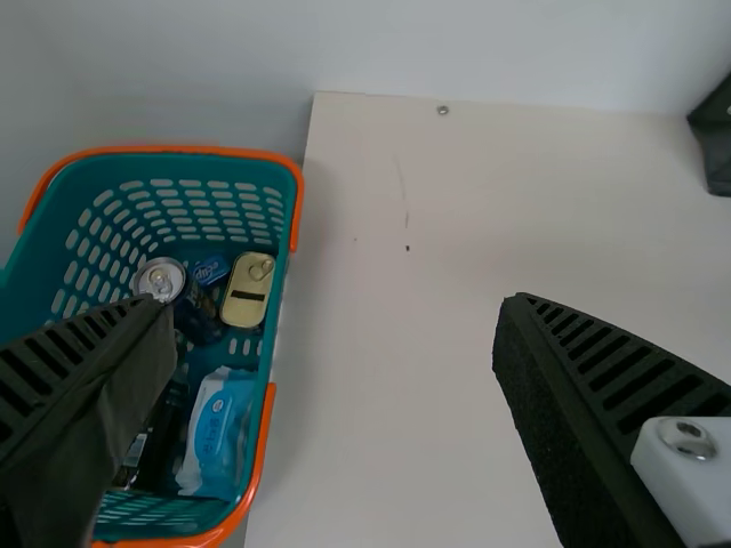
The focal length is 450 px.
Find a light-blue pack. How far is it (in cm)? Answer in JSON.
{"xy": [218, 436], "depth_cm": 47.1}
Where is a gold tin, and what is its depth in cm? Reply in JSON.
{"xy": [249, 289], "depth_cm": 56.3}
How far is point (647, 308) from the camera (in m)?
0.461
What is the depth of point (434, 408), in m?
0.417
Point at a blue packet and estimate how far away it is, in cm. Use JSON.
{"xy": [211, 270], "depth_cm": 60.0}
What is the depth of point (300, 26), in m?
0.497
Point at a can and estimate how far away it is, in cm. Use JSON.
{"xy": [197, 317], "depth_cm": 50.6}
